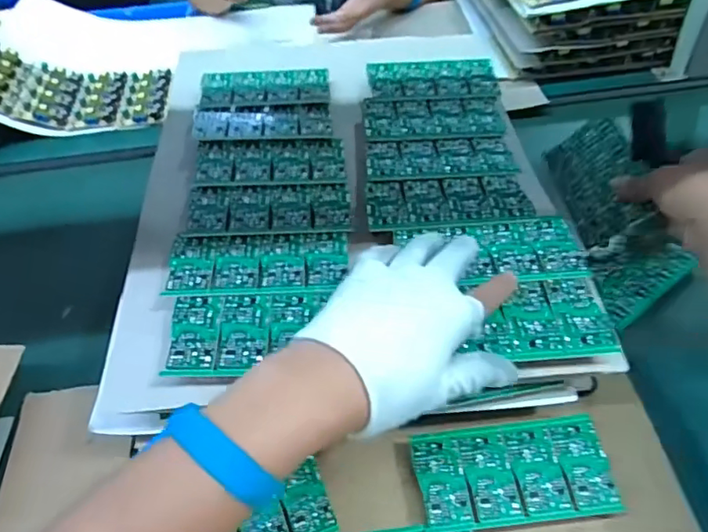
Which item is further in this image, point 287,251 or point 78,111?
point 78,111

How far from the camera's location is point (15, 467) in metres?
0.428

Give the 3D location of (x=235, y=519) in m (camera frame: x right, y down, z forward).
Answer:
(-0.060, 0.130, 0.269)

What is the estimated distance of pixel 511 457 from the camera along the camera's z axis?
1.279ft

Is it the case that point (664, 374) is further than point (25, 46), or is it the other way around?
point (25, 46)

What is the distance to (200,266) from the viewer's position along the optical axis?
42.2 centimetres

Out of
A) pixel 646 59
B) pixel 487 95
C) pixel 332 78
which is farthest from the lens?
pixel 646 59

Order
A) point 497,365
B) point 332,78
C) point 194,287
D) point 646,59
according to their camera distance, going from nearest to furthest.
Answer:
1. point 497,365
2. point 194,287
3. point 332,78
4. point 646,59

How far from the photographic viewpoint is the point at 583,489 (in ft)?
1.212

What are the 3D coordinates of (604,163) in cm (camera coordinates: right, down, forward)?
(23.9, -9.5, 54.1)

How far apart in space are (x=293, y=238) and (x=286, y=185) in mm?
73

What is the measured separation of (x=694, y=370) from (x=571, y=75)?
0.477 meters

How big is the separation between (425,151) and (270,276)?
0.211 metres

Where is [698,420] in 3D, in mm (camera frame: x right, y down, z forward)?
(268, 121, 417)

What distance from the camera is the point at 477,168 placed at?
510mm

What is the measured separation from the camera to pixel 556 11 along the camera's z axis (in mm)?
726

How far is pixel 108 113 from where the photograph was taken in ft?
2.613

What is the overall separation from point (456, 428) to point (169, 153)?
1.218ft

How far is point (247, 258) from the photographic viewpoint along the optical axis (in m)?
0.430

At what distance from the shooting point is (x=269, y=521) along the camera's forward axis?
369 mm

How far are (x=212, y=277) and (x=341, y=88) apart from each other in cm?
33.1

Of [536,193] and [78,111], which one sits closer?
[536,193]

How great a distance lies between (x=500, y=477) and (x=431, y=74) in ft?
1.410
